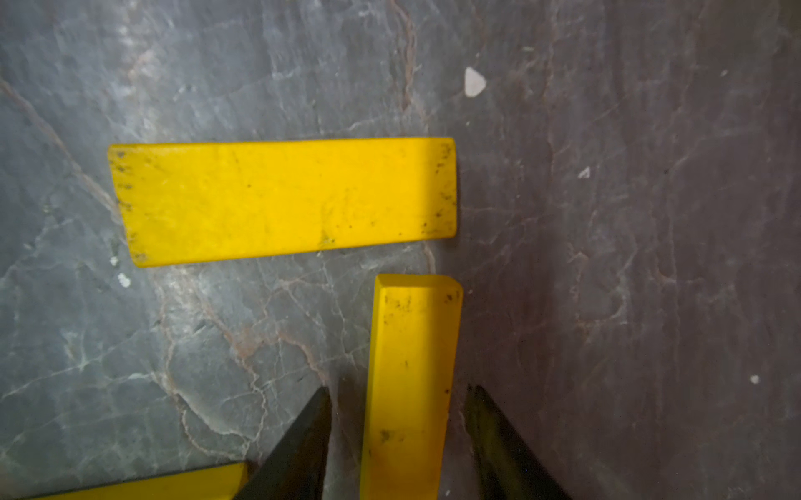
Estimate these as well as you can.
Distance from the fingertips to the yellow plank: 0.019 m.
